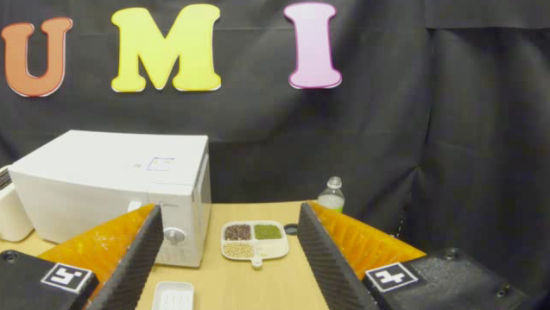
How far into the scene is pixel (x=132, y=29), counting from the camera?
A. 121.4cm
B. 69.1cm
B. 69.1cm
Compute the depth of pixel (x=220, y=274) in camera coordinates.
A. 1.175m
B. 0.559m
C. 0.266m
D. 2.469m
B. 0.559m
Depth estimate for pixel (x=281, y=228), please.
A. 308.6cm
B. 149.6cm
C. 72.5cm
C. 72.5cm
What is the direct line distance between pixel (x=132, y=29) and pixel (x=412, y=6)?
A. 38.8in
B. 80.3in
A. 38.8in
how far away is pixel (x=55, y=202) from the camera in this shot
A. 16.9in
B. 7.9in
A. 16.9in
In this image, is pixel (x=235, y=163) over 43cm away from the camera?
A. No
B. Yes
B. Yes
